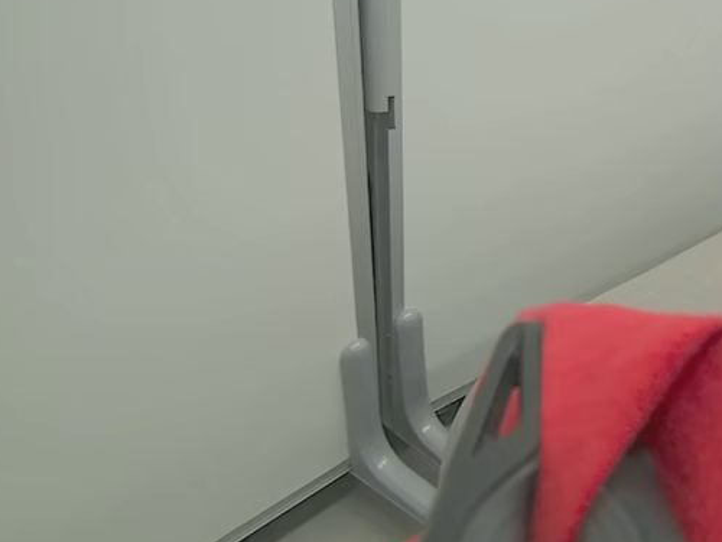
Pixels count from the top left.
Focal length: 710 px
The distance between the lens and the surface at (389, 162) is 30 inches.
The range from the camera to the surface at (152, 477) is 28 inches.
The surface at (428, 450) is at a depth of 35 inches.
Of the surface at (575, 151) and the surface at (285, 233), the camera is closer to the surface at (285, 233).
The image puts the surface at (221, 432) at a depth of 30 inches.
